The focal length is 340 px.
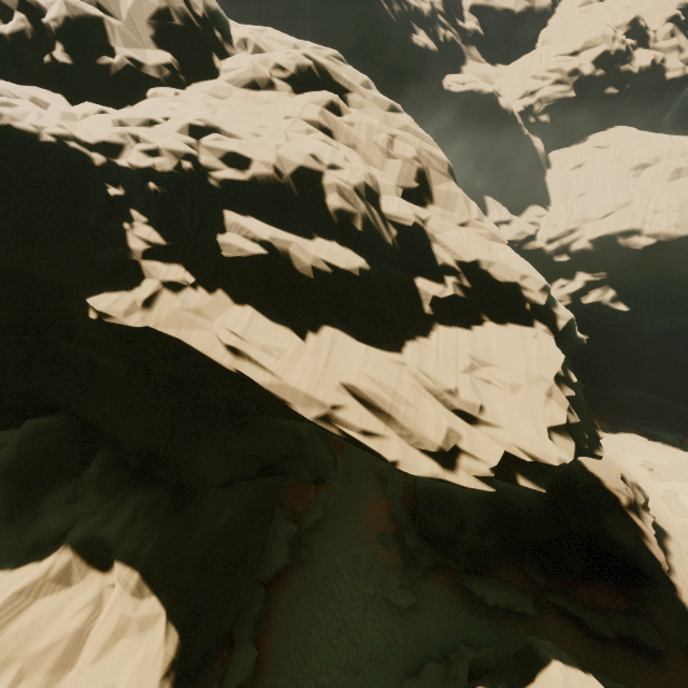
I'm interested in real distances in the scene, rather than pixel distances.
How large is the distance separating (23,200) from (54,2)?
33.5ft

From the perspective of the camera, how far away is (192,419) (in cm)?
1501

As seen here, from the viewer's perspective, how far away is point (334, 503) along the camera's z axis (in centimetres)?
2631

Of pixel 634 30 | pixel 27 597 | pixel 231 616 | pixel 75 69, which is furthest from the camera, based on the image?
pixel 634 30

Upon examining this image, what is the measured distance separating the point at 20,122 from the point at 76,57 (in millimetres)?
6087

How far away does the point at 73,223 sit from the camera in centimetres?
1373

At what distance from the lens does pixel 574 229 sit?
164 ft

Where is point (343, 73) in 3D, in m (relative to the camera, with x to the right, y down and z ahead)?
(-0.03, -14.20, 18.06)

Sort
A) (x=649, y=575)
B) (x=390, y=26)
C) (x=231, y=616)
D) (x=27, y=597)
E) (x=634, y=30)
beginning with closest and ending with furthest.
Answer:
(x=27, y=597)
(x=231, y=616)
(x=649, y=575)
(x=390, y=26)
(x=634, y=30)

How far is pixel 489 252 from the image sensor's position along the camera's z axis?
627 inches

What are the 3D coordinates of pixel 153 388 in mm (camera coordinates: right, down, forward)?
(-7995, 1869, 14414)

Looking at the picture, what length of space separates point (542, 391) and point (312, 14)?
200 ft

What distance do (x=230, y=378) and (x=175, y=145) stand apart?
8931 millimetres

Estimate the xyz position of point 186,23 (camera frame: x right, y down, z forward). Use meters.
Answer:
(-7.95, -16.21, 17.38)

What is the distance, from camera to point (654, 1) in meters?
60.7

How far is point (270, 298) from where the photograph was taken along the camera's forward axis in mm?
13578

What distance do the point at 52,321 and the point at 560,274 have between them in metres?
59.9

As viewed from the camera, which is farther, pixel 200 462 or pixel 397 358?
pixel 200 462

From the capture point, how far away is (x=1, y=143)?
12.0 meters

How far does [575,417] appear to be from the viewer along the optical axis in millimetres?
13898

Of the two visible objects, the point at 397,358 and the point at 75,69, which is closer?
the point at 397,358

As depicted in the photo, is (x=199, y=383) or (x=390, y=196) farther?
(x=390, y=196)

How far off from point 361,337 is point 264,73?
47.2 feet
